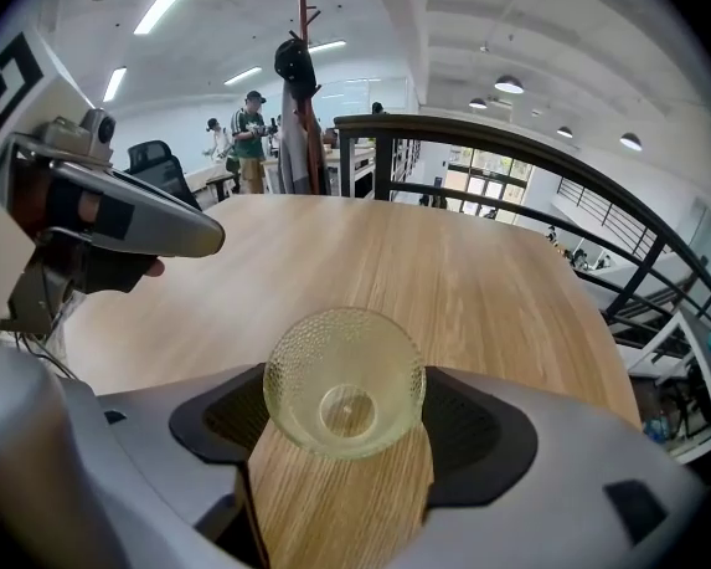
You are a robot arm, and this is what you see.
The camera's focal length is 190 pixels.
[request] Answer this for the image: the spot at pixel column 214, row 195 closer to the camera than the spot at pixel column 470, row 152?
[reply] Yes.
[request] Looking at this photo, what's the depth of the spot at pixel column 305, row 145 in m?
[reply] 0.763 meters.
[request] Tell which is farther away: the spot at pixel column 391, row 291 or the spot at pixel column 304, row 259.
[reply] The spot at pixel column 304, row 259.
